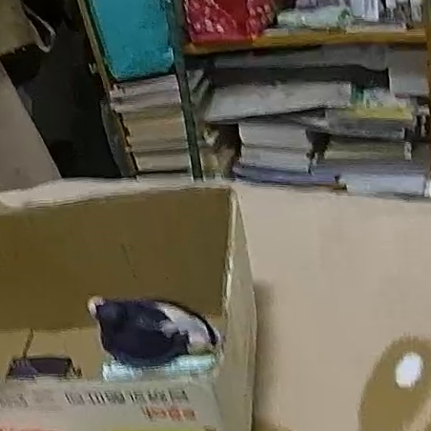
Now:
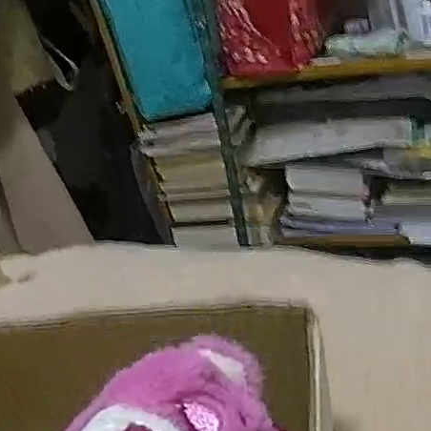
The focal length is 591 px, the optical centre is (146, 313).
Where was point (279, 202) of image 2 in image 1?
[232, 154]
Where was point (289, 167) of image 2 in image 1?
[241, 123]
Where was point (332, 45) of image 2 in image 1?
[282, 18]
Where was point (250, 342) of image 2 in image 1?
[190, 217]
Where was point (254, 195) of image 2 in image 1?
[209, 148]
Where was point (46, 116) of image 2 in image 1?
[25, 75]
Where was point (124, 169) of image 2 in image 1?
[94, 123]
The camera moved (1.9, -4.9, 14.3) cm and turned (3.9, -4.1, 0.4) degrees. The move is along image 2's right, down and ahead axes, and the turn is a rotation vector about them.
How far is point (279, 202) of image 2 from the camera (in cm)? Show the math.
Match in image 1: (232, 154)
Lens distortion: too large to triangulate
Estimated depth ≈ 110.1 cm
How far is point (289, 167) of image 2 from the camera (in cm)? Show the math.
Match in image 1: (241, 123)
Lens distortion: too large to triangulate
Estimated depth ≈ 103.3 cm
